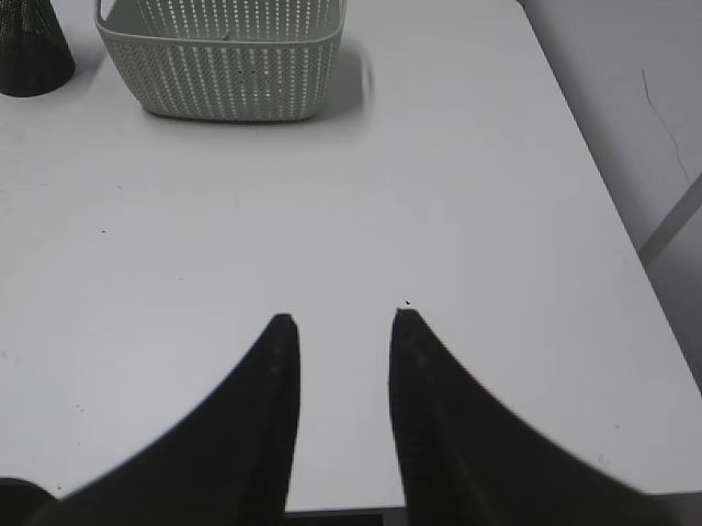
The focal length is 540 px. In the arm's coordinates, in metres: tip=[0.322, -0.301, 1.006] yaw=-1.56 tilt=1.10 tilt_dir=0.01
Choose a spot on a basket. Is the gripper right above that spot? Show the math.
Basket: at (225, 56)
Going straight down, the gripper lands: below the image
Gap right in the image ≈ -0.089 m
Gap up in the image ≈ 0.327 m
Image right, in the arm's axes = (cos(yaw), sin(yaw)) = (cos(-1.56), sin(-1.56)) = (0.011, -1.000)
Image up, in the arm's axes = (-sin(yaw), cos(yaw)) = (1.000, 0.011)
Move = gap right × image right + gap up × image up = -0.089 × (0.011, -1.000) + 0.327 × (1.000, 0.011) = (0.326, 0.093) m
Target = tip + move = (0.322, -0.301) + (0.326, 0.093) = (0.648, -0.208) m
Distance to move = √(0.326² + 0.093²) = 0.339 m
Lined up (within 0.02 m)? 0.339 ≥ 0.02, so no
